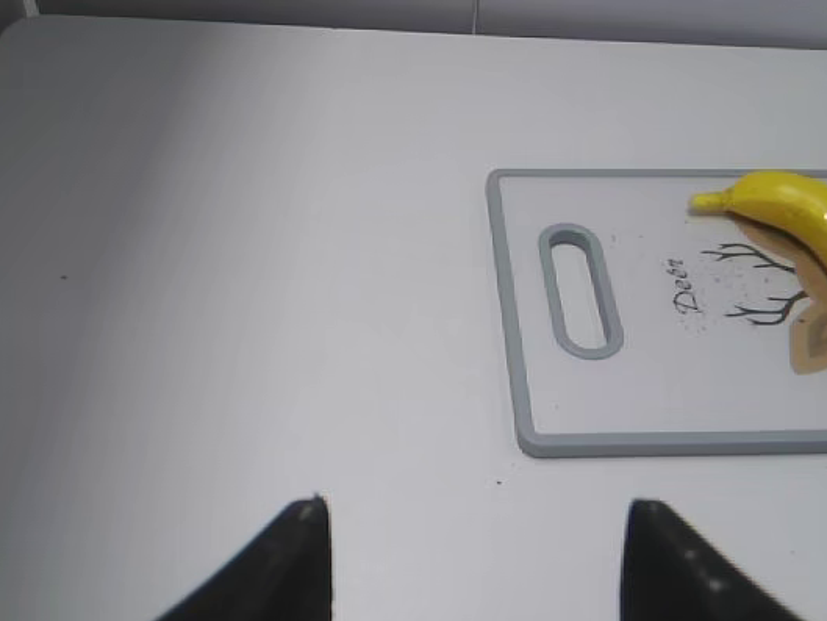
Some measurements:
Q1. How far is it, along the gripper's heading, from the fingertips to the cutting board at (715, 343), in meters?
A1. Roughly 0.316 m

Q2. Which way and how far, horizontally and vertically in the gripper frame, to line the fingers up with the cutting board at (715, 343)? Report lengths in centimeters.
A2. 14.1 cm right / 7.7 cm down

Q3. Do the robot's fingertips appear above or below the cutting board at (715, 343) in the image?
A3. Below

